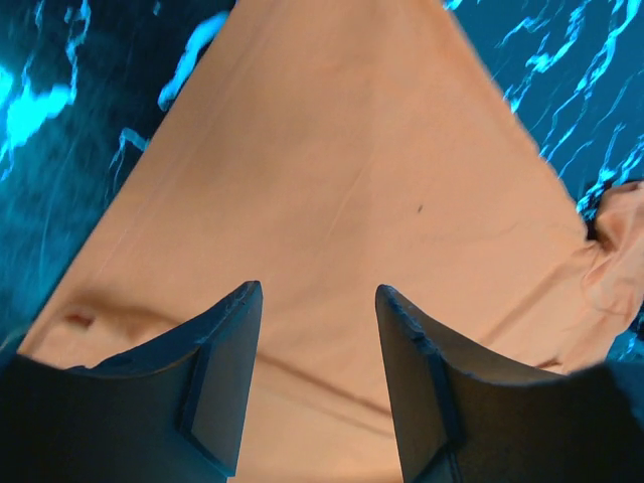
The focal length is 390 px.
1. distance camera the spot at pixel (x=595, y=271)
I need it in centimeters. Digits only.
40
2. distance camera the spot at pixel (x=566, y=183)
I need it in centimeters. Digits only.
34
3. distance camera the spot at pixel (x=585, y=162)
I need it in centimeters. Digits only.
34
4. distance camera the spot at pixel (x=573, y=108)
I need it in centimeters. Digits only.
31
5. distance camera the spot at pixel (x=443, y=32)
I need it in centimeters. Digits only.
22
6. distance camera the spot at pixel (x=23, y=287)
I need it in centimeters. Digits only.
17
